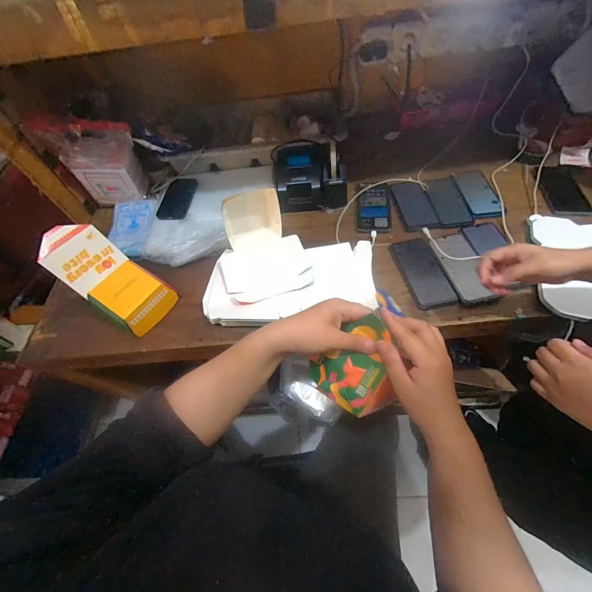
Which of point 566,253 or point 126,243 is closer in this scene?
point 566,253

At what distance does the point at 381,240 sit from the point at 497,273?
243 millimetres

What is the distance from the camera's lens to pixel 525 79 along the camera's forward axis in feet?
2.190

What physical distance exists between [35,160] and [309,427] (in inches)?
45.35

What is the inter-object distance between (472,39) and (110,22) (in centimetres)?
79.7

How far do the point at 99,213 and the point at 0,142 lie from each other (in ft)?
0.682

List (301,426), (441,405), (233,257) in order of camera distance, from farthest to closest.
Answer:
(301,426)
(233,257)
(441,405)

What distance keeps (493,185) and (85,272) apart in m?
0.897

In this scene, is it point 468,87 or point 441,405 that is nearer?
point 441,405

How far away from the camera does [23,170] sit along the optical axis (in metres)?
0.573

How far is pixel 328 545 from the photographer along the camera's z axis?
0.520 m

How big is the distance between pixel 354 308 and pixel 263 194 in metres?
0.365

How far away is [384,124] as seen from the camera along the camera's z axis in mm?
809

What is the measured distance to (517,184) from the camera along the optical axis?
624mm

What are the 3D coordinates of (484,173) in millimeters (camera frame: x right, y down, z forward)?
(464, -301, 657)

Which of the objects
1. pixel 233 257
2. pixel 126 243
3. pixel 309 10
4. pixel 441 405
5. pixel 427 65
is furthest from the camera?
pixel 427 65

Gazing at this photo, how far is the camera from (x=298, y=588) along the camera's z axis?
488 mm

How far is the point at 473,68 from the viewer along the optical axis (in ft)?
2.281

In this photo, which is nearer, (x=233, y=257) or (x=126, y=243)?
(x=233, y=257)

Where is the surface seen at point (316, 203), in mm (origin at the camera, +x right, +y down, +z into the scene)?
(50, -224, 651)

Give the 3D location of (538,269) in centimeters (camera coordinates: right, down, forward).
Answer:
(32.0, -3.4, 35.2)

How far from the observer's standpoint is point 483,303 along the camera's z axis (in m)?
0.483

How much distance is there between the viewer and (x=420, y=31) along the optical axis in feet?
2.190
